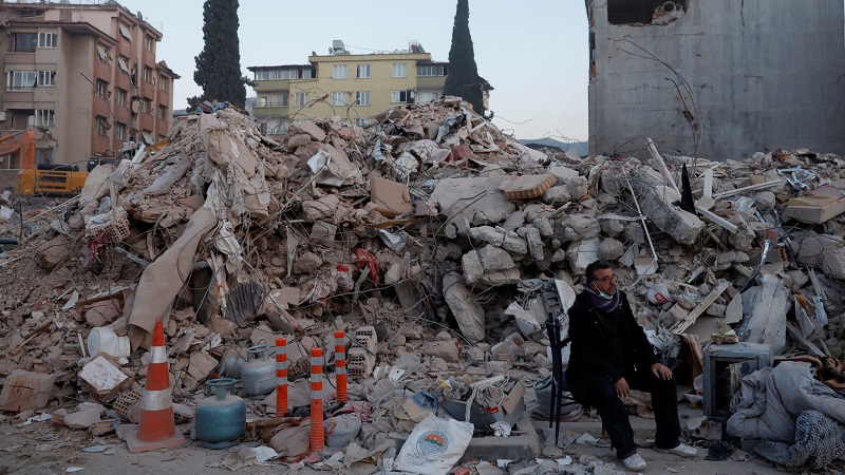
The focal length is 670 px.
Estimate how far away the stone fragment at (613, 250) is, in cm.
856.2
